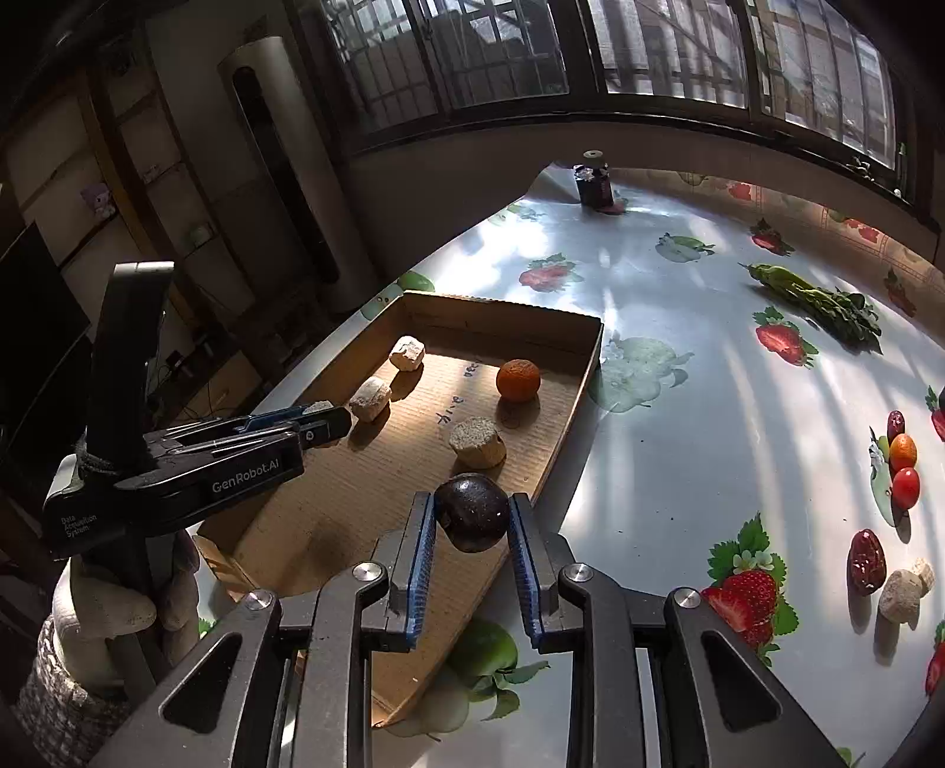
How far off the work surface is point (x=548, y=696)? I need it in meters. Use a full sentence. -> Point (x=548, y=696) is 0.000 m above the work surface.
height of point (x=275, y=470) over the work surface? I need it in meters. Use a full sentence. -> Relative to the work surface, the height of point (x=275, y=470) is 0.106 m.
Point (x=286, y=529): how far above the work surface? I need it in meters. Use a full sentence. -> Relative to the work surface, the height of point (x=286, y=529) is 0.000 m.
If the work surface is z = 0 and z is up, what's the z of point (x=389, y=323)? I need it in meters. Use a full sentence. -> Point (x=389, y=323) is 0.021 m above the work surface.
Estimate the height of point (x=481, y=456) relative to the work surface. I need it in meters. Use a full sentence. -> Measured up from the work surface, point (x=481, y=456) is at 0.017 m.
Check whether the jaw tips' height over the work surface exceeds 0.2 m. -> nope
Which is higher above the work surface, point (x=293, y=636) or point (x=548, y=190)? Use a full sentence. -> The one that's higher is point (x=293, y=636).
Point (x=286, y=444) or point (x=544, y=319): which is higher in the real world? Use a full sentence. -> Of point (x=286, y=444) and point (x=544, y=319), point (x=286, y=444) is higher.
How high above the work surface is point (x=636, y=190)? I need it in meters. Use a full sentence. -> Point (x=636, y=190) is 0.018 m above the work surface.
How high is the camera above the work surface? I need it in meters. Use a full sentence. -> The lens's height over the work surface is 0.203 m.
